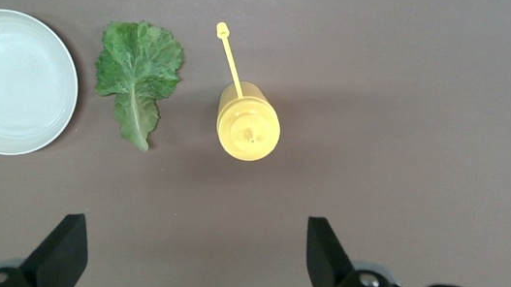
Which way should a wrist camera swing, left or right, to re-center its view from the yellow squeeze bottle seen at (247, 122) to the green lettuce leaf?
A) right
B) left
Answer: B
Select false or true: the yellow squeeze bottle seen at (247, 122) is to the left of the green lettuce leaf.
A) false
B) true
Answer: A
